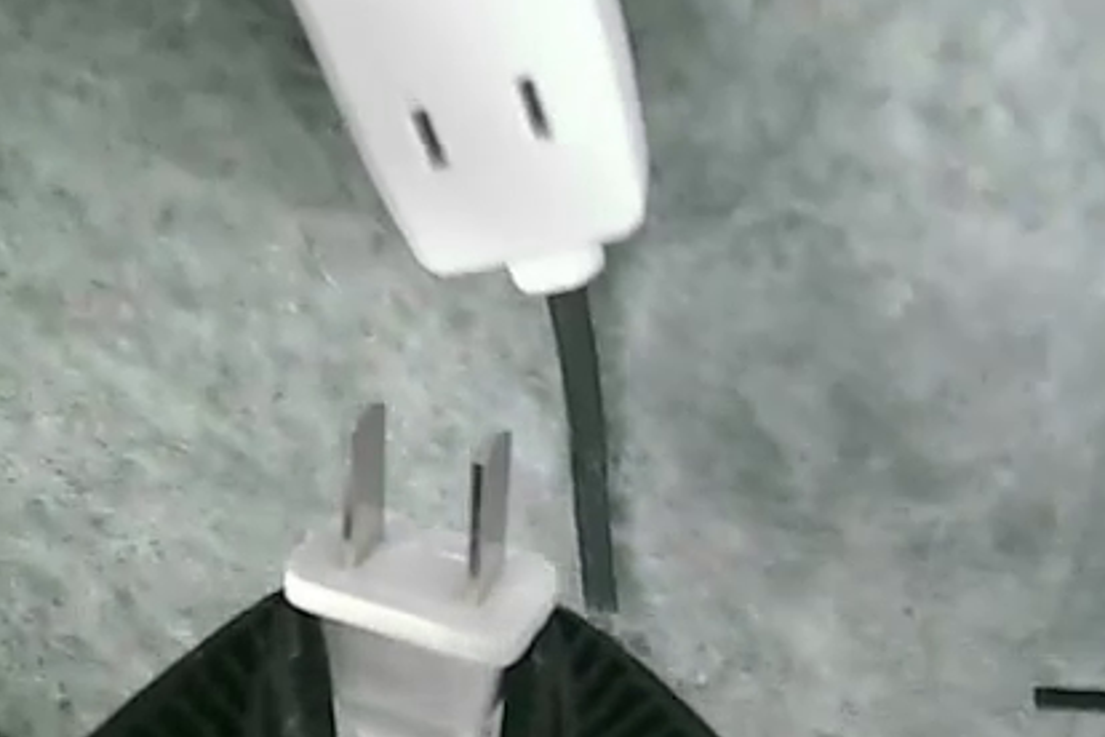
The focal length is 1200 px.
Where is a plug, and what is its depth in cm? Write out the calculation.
Position in the image: (420, 588)
Opposite edges: (284, 583), (500, 676)
Size in the image = √((500 − 284)² + (676 − 583)²) = 235 px
Physical size ≈ 2.2 cm
Distance = focal length × physical size ÷ size in the image = 1200 × 2.2 ÷ 235 = 11.2 cm
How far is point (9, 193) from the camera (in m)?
0.164
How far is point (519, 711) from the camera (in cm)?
11.3
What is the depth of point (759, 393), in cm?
16.0
